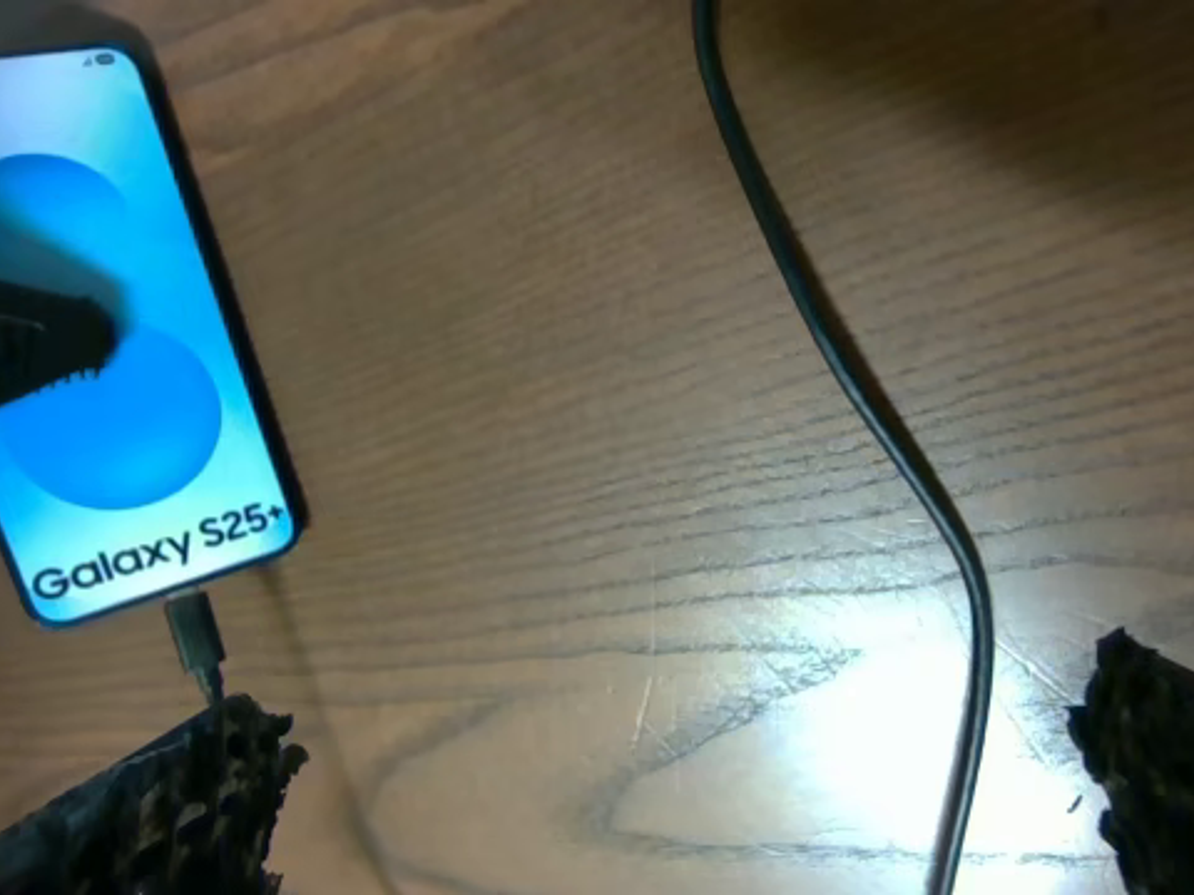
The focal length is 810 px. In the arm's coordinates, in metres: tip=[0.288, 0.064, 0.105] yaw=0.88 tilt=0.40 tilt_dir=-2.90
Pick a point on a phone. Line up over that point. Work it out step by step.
Phone: pixel (28, 187)
Where the gripper would land: (801, 500)
Gap right in the picture ~ -0.213 m
Gap up in the picture ~ 0.079 m
Picture right, in the arm's axes = (cos(yaw), sin(yaw)) = (cos(0.88), sin(0.88)) = (0.637, 0.771)
Picture up, in the arm's axes = (-sin(yaw), cos(yaw)) = (-0.771, 0.637)
Move = gap right * picture right + gap up * picture up = -0.213 * (0.637, 0.771) + 0.079 * (-0.771, 0.637) = (-0.197, -0.114) m
New position = tip + move = (0.288, 0.064) + (-0.197, -0.114) = (0.091, -0.050) m
Length of the move = sqrt((-0.197)**2 + (-0.114)**2) = 0.228 m
Already lined up (within 0.02 m)? 0.228 >= 0.02, so no
